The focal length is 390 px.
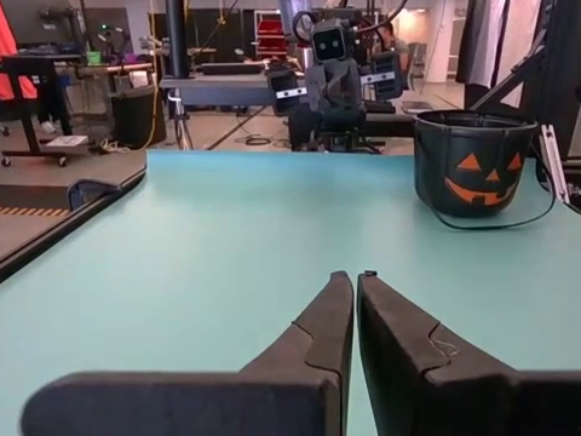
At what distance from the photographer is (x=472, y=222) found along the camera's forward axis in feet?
1.74

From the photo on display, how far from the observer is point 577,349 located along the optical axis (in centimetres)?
30.4

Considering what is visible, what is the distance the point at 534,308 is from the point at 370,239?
0.657 ft

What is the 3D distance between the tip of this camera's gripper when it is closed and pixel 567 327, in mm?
327

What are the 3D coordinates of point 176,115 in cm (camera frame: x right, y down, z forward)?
(-32.9, -29.6, 116.4)

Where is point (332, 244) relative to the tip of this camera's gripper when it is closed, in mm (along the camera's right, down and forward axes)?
(34, 12, 378)

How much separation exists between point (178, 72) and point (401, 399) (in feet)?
3.84

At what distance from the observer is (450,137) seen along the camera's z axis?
507 mm

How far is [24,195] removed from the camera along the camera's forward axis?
3.15 metres

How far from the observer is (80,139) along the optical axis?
13.371 feet

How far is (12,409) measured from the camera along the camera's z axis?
287 millimetres

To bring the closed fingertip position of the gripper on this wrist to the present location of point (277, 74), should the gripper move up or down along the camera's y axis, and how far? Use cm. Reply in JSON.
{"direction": "up", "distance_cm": 22.9}

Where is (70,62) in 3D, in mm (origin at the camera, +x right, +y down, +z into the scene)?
(-2225, -1582, 4142)

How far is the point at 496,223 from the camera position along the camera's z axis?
52.2cm

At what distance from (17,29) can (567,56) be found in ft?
16.44

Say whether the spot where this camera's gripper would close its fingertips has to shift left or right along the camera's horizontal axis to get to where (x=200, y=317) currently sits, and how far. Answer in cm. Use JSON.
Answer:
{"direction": "left", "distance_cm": 10.1}

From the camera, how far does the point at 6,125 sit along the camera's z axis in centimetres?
453.6

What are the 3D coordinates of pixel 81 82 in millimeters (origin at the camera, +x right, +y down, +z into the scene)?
(-2254, -1464, 4410)

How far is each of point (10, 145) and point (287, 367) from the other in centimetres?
531.0

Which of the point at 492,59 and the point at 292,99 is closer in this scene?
the point at 292,99

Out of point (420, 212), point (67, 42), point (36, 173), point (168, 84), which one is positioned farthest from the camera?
point (67, 42)

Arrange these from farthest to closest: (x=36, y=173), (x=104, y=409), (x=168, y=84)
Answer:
(x=36, y=173), (x=168, y=84), (x=104, y=409)

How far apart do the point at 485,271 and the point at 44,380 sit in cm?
42.1

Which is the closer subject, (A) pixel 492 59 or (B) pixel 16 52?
(B) pixel 16 52

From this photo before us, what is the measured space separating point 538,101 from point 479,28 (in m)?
4.81

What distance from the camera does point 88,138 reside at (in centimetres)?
415.7

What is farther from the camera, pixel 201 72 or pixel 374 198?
pixel 201 72
